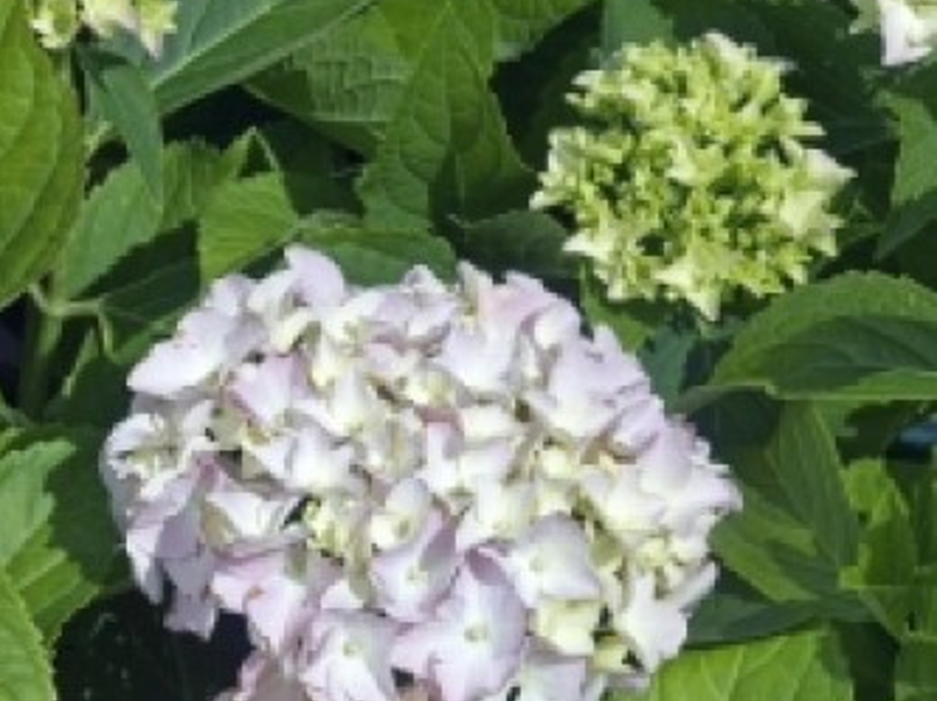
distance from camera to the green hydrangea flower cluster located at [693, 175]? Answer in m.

About 1.038m from the camera.

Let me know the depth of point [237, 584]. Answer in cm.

That's 96.8cm.

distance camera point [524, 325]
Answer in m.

Maybe 0.996m.

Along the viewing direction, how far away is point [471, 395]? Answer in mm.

It's 974mm away.

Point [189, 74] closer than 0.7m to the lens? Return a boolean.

False

